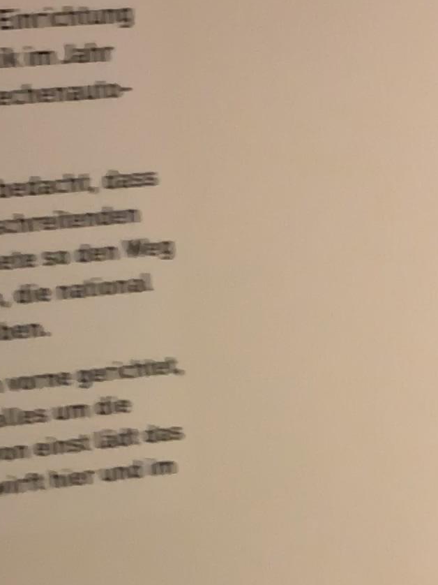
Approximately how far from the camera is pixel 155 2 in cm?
106

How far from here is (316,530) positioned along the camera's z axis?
43.8 inches

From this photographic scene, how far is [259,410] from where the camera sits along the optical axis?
110 centimetres

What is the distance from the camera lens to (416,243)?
113 centimetres

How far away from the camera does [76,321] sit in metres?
1.05

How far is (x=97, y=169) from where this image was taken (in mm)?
1048

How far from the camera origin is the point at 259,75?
108 centimetres

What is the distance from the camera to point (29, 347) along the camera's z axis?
1.04 m

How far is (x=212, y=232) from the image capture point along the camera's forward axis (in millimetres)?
1077

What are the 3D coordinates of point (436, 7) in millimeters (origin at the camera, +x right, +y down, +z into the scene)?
(207, -270, 1124)
